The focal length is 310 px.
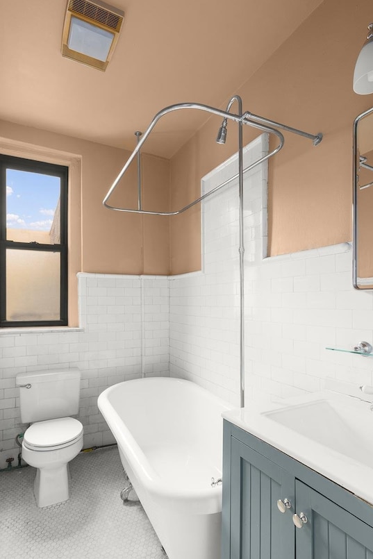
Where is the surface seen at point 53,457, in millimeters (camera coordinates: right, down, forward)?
(-851, 1149, 1952)

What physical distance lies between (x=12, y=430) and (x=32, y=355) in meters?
0.60

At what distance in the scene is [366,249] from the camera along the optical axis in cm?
129

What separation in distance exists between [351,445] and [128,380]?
2.10 m

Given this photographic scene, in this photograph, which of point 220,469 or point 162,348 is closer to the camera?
point 220,469

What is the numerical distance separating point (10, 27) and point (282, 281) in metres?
1.99

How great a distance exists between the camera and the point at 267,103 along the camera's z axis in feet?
6.33

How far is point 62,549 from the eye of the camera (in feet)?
5.32

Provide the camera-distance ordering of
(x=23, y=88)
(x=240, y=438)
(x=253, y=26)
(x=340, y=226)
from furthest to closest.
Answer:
(x=23, y=88) → (x=253, y=26) → (x=340, y=226) → (x=240, y=438)

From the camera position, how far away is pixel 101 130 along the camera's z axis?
108 inches

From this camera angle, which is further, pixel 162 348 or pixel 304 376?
pixel 162 348

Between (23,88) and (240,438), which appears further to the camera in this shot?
(23,88)

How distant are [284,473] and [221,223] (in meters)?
1.77

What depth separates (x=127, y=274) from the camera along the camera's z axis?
9.77 feet

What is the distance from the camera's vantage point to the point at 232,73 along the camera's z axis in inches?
81.4

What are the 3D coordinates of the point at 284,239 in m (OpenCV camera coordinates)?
(0.54, -0.21, 1.75)

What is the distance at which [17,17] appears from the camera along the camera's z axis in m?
1.70

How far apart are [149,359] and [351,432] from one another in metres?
2.09

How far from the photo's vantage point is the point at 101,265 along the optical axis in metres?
2.88

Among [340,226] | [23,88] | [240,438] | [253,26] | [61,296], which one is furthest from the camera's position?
[61,296]

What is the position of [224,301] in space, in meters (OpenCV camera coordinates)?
(0.27, 0.16, 2.28)

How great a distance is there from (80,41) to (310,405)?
217cm

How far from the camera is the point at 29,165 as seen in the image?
2.87 meters
